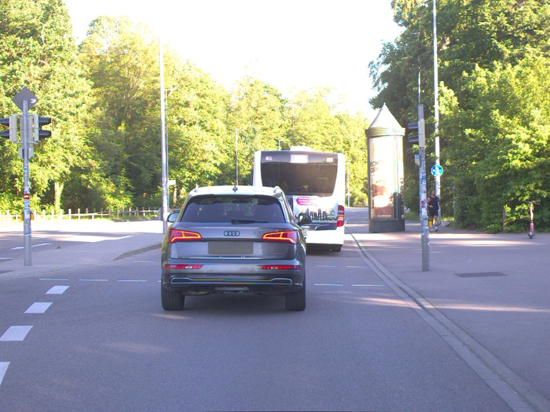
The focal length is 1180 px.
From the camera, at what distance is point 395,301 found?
1622 cm

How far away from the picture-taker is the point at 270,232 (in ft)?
46.8

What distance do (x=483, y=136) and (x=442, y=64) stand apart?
2045cm

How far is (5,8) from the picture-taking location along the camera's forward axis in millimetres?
76090

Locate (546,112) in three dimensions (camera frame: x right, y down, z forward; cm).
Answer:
(1036, -355, 4484)

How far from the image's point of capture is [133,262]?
24930 mm

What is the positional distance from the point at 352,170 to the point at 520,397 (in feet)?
74.5

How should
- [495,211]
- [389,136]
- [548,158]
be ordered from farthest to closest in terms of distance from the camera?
[389,136] > [495,211] > [548,158]

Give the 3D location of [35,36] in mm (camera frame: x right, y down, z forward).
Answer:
(-15987, -11257, 78817)

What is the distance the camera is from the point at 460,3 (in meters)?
64.7

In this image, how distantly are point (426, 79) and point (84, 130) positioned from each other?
75.2 ft

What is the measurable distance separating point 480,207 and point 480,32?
17.2 meters

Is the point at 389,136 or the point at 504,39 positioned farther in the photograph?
the point at 504,39

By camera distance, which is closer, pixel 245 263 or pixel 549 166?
pixel 245 263

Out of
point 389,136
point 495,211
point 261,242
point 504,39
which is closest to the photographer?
point 261,242

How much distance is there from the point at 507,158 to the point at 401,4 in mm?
31302

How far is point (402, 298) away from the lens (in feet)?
55.6

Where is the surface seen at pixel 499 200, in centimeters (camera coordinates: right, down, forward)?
(860, -21, 4499)

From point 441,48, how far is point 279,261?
55198 millimetres

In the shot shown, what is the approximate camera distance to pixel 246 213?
14414 mm

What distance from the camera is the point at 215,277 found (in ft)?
46.4

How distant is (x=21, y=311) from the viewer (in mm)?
14774

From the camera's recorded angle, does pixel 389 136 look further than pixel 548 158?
Yes
